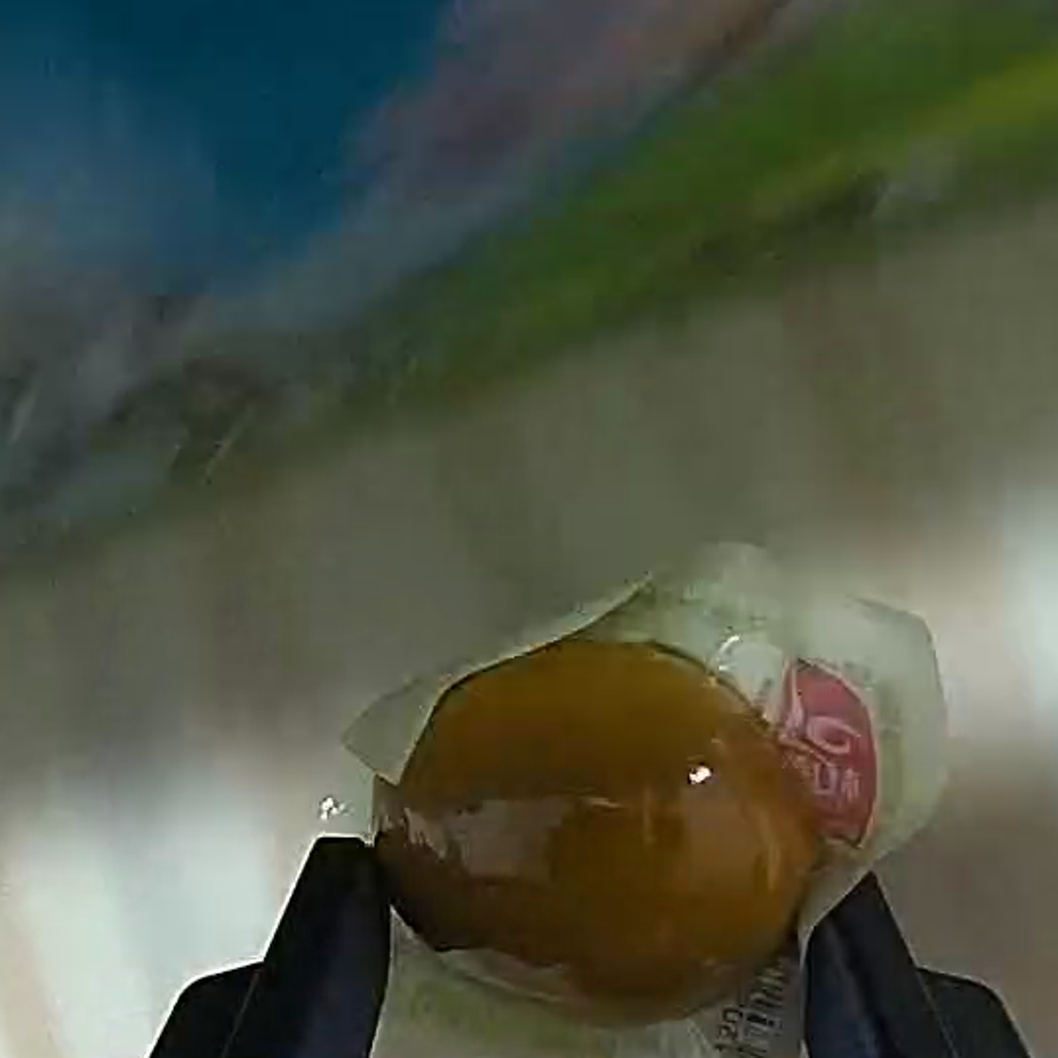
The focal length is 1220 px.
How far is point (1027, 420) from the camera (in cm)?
12.7
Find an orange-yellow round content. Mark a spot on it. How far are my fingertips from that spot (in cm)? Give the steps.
Where the fingertips would meet: at (623, 887), depth ≈ 12.9 cm
Orange-yellow round content: at (597, 820), depth ≈ 9.8 cm
Forward = object depth − fingertip depth = 9.8 − 12.9 = -3.1 cm
Right of the fingertips ≈ -0.2 cm
Down from the fingertips ≈ -1.4 cm
Total distance = √(forward² + right² + down²) = √((-3.1)² + (-0.2)² + (-1.4)²) = 3.4 cm
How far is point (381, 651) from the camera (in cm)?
15.2
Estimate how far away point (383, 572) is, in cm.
15.2
